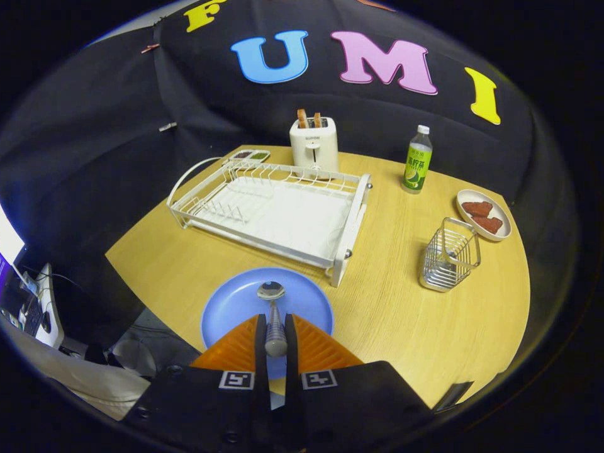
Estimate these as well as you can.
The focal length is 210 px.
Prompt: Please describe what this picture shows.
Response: A gripper holds a spoon over a blue plate on a light wooden table that also bears a white rack, a toaster, a green-labelled bottle, a wire basket and a small dish of food, with colourful letters on a dark backdrop behind.

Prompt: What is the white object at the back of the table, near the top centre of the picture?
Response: A toaster

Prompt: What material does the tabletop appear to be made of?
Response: Light-coloured wood

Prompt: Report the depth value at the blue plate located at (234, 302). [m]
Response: Roughly 0.286 m.

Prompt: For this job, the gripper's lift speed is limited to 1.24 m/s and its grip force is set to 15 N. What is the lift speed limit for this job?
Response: 1.24 m/s

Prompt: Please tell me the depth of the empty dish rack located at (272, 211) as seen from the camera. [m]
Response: Roughly 0.460 m.

